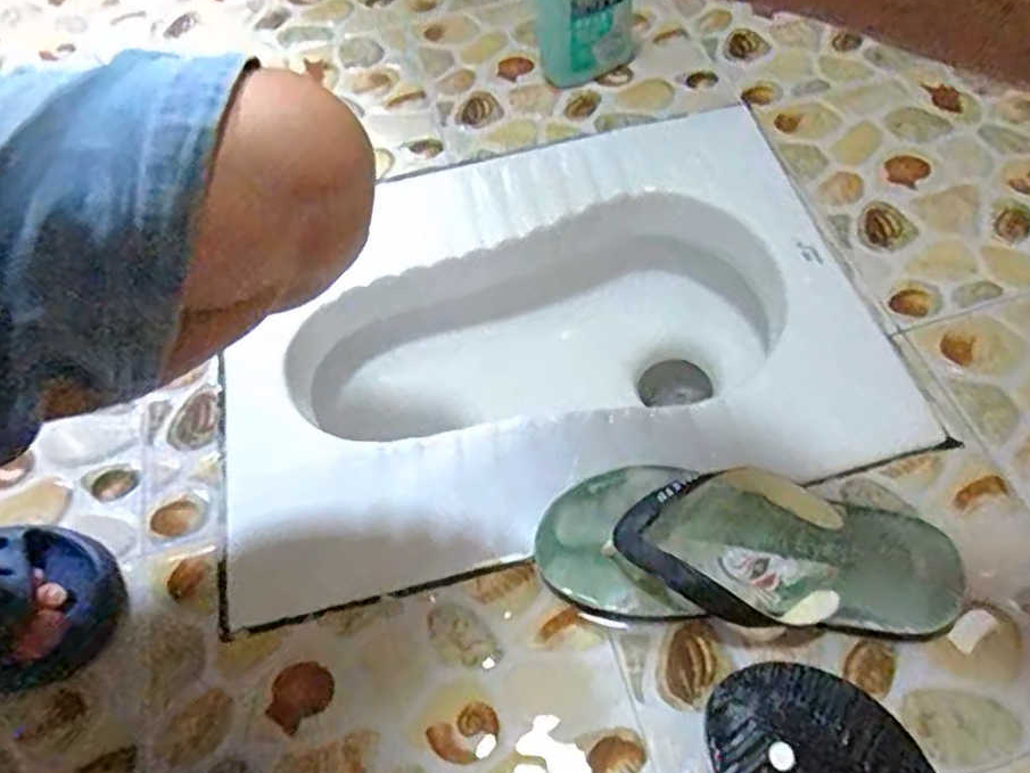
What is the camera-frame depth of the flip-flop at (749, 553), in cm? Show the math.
Edges: (534, 539), (962, 561)
Actual span across the view ≈ 27.9 cm
Span in pixels = sqrt((962 - 534)^2 + (561 - 539)^2) = 429 px
Focal length ≈ 790 px
Distance = focal length * actual span / span in pixels = 790 * 27.9 / 429 = 51.4 cm
